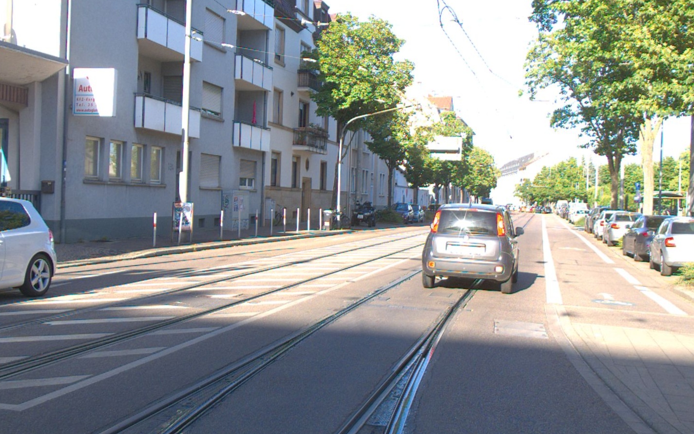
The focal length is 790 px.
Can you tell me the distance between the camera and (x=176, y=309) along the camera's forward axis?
10.4 metres

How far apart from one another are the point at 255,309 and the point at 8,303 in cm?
338

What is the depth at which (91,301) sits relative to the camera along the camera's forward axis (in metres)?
10.9

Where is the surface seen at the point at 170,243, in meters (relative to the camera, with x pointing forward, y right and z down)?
(24.00, -5.43, 0.79)

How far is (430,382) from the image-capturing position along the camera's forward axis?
694 centimetres

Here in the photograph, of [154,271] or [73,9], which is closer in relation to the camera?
[154,271]

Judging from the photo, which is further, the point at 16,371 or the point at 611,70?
the point at 611,70

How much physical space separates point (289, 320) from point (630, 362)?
13.2 feet

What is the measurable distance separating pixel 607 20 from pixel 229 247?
681 inches

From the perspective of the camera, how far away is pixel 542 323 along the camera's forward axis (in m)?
10.8

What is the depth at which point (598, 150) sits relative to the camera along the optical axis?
45.0 meters

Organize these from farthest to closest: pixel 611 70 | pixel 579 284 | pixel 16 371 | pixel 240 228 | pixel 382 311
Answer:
pixel 611 70
pixel 240 228
pixel 579 284
pixel 382 311
pixel 16 371

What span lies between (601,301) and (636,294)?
207 cm

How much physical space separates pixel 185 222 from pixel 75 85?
5.51 meters

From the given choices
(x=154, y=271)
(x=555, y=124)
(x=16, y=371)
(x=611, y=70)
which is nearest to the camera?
(x=16, y=371)

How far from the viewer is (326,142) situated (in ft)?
163

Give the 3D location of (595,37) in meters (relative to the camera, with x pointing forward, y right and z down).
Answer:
(31.05, 9.69, -6.66)

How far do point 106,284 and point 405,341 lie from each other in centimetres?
662

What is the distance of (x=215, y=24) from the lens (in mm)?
32380

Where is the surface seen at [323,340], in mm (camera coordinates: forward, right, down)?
(8710, -256, 1290)

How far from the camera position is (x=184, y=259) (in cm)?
1986

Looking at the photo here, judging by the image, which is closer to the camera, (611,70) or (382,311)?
(382,311)

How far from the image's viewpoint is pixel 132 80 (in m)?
25.8
